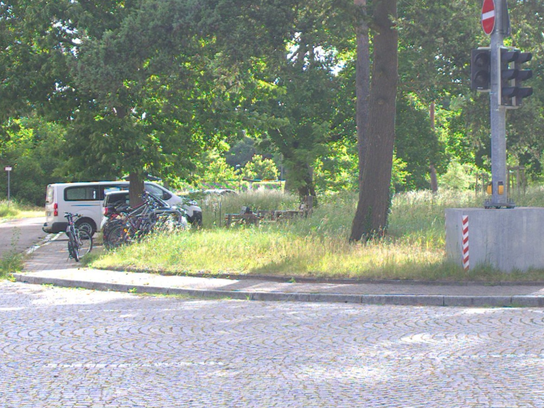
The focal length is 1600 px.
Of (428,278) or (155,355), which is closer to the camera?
(155,355)

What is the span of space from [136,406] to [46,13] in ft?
98.6

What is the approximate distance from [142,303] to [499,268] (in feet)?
17.9

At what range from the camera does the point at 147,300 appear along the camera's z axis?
22.4 metres

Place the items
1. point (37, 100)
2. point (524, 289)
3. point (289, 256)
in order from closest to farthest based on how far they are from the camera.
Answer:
1. point (524, 289)
2. point (289, 256)
3. point (37, 100)

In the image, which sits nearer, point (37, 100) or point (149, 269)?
point (149, 269)

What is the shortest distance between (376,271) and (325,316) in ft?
19.8

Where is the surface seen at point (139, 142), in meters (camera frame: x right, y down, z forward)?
(-3.56, -1.64, 42.87)

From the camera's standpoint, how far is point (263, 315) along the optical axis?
18.8 meters

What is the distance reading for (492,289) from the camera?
22738 mm

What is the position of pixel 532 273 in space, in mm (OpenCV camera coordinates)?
(3800, 1008, 23408)

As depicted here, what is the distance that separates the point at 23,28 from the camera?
151 feet

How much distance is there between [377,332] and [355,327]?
581 mm

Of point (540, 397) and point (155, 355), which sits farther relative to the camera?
point (155, 355)

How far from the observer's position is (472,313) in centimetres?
1902

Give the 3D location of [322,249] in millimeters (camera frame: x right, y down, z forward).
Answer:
(926, 822, 29159)

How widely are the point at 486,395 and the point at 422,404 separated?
65 cm

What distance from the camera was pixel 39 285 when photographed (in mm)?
26588

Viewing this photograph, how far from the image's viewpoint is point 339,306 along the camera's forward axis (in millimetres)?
20723

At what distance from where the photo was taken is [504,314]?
1887 centimetres

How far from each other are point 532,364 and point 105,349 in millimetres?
4048

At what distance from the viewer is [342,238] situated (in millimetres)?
31495

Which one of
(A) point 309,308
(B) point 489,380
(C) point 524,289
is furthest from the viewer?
(C) point 524,289
